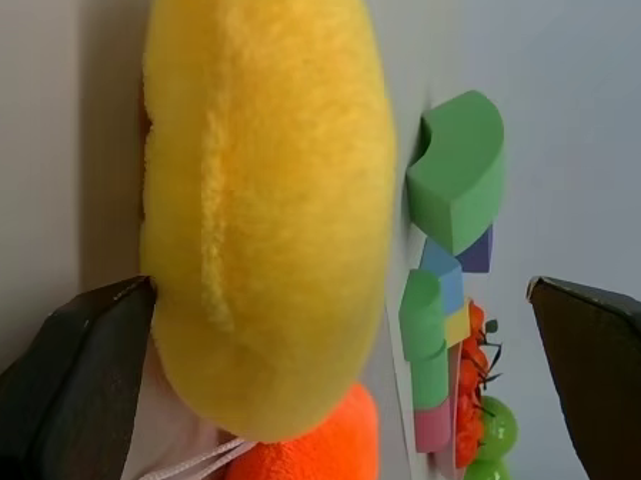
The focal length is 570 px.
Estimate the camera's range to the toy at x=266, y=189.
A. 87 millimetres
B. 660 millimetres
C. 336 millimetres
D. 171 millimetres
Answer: A.
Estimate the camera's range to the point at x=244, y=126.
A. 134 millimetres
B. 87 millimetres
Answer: B.
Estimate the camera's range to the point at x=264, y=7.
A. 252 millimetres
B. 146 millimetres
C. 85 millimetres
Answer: C.
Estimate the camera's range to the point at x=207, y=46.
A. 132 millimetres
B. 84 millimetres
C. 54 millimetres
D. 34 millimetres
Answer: B.
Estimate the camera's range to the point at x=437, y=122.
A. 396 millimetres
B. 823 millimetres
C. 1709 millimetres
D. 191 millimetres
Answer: A.
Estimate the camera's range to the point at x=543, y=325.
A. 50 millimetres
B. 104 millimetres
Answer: B.
